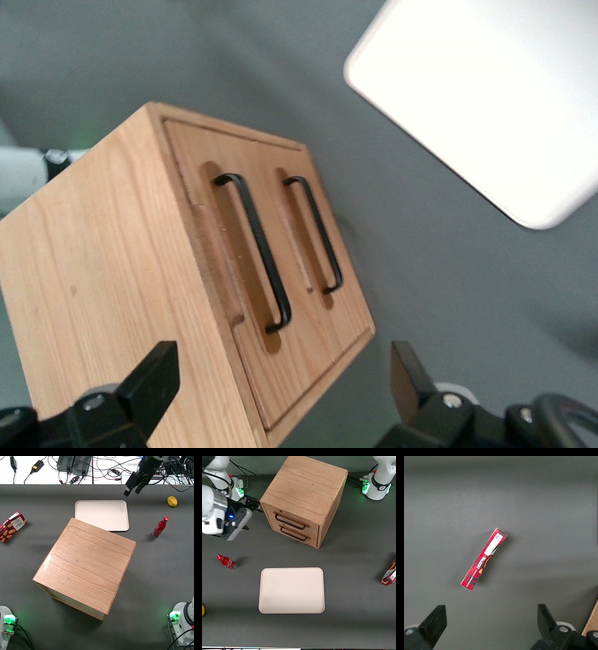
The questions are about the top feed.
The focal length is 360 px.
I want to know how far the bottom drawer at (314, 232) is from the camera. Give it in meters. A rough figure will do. 0.52 meters
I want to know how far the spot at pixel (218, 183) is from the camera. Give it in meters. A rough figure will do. 0.37 meters
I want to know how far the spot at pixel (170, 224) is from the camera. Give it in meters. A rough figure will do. 0.32 meters
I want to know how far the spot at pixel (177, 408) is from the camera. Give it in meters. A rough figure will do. 0.34 meters
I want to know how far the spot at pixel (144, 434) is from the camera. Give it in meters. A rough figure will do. 0.11 meters
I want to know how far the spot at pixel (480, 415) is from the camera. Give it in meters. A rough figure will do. 0.10 meters
